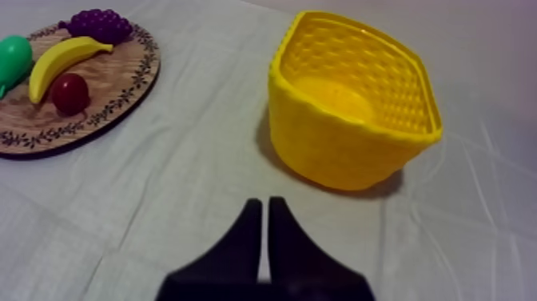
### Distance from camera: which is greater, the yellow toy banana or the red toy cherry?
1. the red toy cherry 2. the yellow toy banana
2. the yellow toy banana

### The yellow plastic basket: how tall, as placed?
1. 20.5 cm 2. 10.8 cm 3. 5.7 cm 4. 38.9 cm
2. 10.8 cm

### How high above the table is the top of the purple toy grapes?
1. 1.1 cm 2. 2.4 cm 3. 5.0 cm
3. 5.0 cm

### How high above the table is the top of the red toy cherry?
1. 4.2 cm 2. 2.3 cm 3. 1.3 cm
1. 4.2 cm

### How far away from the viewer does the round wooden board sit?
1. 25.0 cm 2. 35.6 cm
2. 35.6 cm

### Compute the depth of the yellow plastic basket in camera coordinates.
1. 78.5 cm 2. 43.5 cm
2. 43.5 cm

